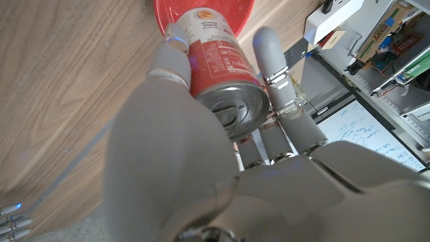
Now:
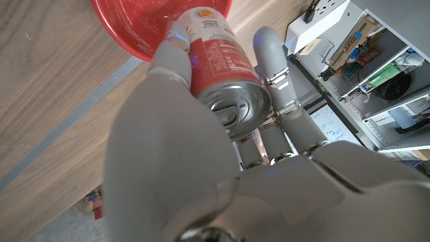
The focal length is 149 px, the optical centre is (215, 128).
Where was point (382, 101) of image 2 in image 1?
[425, 93]
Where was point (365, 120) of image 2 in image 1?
[404, 115]
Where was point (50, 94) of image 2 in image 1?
[113, 88]
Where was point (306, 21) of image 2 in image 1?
[325, 12]
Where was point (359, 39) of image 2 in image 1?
[391, 27]
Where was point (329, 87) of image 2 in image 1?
[358, 81]
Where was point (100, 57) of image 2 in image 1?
[149, 57]
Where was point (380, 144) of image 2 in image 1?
[425, 142]
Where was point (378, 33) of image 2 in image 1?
[415, 17]
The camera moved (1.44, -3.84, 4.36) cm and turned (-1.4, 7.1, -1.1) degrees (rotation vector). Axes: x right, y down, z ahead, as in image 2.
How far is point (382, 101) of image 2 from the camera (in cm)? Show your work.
In image 1: (425, 93)
Lens distortion: small
Corrected for the turn = (425, 93) rotated by (1.4, -7.1, 1.1) degrees = (379, 98)
Disparity in x = 379 − 382 = -3 px, too small to triangulate
Depth ≈ 152.5 cm
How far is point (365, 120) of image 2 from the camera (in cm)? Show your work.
In image 1: (404, 115)
Lens distortion: small
Corrected for the turn = (404, 115) rotated by (1.4, -7.1, 1.1) degrees = (363, 116)
Disparity in y = 116 − 120 = -4 px, too small to triangulate
Depth ≈ 161.0 cm
